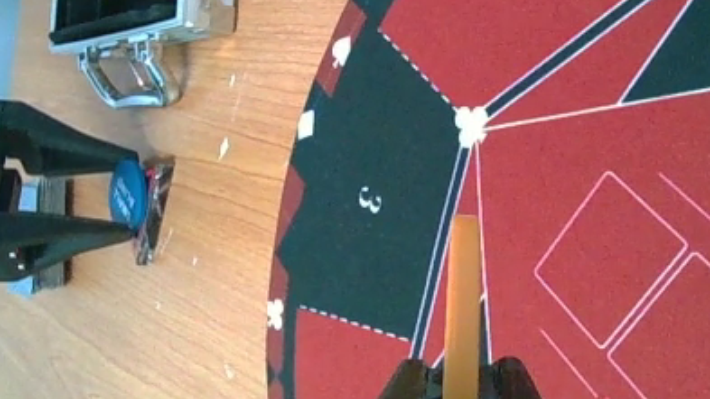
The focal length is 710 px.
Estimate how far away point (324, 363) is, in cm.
31.8
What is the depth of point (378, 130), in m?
0.303
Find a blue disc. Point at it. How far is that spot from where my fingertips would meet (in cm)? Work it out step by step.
Where the fingertips would meet: pixel (465, 387), depth ≈ 9.6 cm
Blue disc: pixel (127, 185), depth ≈ 44.4 cm
Forward = object depth - fingertip depth = 44.4 - 9.6 = 34.8 cm
Right of the fingertips ≈ -20.8 cm
Down from the fingertips ≈ -0.8 cm
Total distance = √(forward² + right² + down²) = √(34.8² + (-20.8)² + (-0.8)²) = 40.6 cm
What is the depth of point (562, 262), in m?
0.235
